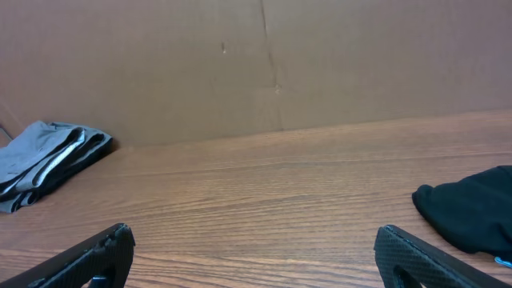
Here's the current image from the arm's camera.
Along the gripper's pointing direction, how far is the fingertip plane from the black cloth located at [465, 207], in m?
0.169

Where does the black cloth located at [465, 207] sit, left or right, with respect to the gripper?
right

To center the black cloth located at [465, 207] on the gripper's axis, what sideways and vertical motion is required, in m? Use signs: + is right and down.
(0.243, 0.120)

